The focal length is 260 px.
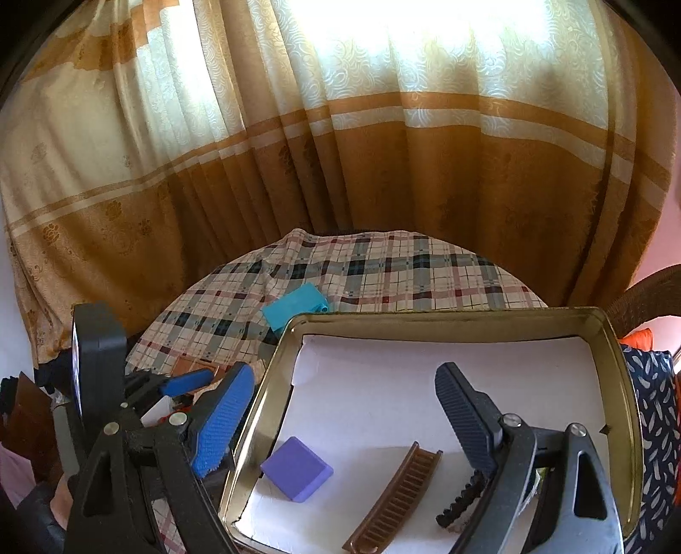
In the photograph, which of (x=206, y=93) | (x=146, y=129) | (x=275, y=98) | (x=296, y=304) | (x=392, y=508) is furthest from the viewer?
(x=146, y=129)

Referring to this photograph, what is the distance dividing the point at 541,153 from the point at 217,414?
509 mm

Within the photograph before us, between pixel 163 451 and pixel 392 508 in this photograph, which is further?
pixel 392 508

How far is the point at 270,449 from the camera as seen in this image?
7.33 inches

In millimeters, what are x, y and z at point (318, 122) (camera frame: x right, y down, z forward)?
(-52, -362, 470)

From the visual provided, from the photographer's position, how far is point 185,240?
1.109 m

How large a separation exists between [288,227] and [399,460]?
0.685 meters

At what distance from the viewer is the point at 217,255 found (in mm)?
1220

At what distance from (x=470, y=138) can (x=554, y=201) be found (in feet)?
0.616

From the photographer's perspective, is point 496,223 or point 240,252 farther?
point 240,252

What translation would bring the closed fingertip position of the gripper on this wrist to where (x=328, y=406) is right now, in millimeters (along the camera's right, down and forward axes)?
(-13, 57, 75)

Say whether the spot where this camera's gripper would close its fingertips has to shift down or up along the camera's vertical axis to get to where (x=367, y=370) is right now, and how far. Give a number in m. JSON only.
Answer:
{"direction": "down", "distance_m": 0.029}

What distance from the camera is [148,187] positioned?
2.897 ft

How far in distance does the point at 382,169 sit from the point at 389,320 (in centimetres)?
39.6

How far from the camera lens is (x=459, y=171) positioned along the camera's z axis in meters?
0.404

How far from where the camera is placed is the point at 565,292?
0.364m

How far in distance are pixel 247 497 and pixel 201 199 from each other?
1129 mm

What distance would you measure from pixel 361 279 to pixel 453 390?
0.755 feet

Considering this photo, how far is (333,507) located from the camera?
0.141 meters

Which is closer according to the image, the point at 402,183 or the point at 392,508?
the point at 392,508

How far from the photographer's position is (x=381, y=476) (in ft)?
0.502

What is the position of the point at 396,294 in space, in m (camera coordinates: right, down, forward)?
(0.059, 0.001, 0.285)

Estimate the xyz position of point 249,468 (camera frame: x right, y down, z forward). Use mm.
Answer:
(-70, 131, 155)

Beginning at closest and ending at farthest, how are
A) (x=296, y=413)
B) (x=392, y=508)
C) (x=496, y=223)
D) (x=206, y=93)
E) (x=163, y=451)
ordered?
1. (x=163, y=451)
2. (x=392, y=508)
3. (x=296, y=413)
4. (x=496, y=223)
5. (x=206, y=93)

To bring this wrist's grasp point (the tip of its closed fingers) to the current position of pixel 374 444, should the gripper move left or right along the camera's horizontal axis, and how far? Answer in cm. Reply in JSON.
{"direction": "right", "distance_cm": 2.3}

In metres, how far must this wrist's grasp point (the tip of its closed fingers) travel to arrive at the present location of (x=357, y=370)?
0.098

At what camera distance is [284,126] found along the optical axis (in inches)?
20.35
